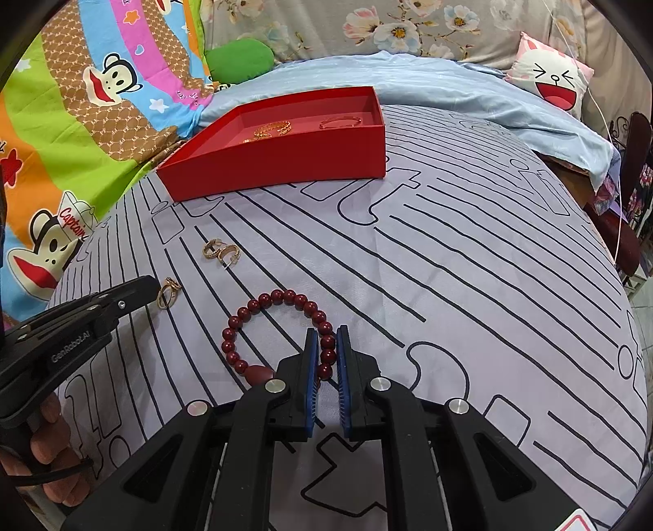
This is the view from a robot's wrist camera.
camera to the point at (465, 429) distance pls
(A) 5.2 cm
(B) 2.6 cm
A
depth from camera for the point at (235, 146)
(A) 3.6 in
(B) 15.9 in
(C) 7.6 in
C
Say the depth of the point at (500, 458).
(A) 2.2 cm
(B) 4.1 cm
B
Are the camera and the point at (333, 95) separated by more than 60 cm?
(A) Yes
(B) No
B
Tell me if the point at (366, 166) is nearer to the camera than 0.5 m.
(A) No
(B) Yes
B
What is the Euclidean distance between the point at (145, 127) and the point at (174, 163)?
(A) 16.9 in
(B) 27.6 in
A
